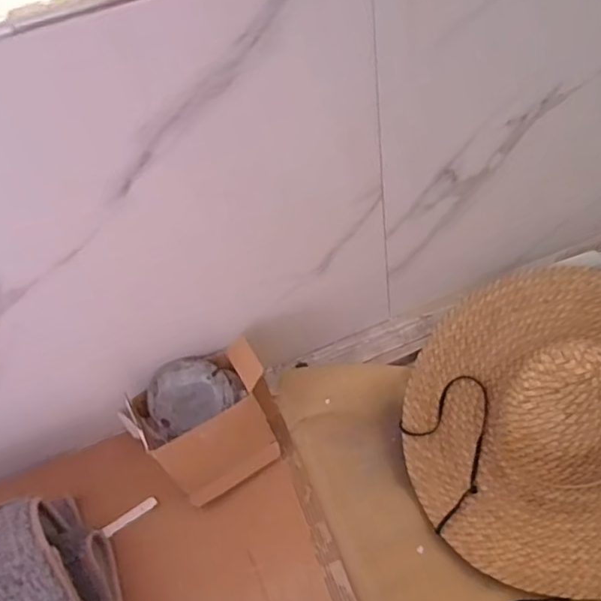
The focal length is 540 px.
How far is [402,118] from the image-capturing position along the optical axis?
574 mm

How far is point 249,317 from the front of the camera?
71.0cm

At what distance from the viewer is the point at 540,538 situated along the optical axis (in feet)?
2.033

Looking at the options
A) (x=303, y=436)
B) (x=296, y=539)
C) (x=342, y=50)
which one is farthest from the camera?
(x=303, y=436)

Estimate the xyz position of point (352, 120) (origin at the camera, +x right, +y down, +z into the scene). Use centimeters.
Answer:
(5.5, -17.8, 57.0)

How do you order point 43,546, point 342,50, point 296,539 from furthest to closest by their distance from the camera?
point 296,539
point 43,546
point 342,50

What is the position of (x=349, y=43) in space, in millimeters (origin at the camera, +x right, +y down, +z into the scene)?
(46, -221, 504)

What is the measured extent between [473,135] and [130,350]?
477 mm

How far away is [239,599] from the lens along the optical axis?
2.025ft

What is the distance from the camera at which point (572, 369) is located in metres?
0.557

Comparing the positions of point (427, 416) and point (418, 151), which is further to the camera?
point (427, 416)

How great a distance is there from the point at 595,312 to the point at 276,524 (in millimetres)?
541

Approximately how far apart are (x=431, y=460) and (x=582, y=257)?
401 mm

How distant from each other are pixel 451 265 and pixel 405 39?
51.0 cm

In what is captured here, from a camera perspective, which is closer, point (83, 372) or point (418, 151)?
point (418, 151)

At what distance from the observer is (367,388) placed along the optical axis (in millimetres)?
759

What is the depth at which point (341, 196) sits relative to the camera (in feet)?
2.067

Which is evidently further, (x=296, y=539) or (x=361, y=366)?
(x=361, y=366)

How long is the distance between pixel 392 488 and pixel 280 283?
0.312 m

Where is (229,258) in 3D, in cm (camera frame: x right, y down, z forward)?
(-7.9, -4.6, 66.2)

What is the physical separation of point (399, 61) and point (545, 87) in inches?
7.69

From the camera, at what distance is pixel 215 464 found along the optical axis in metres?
0.672

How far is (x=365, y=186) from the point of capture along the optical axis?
2.049ft
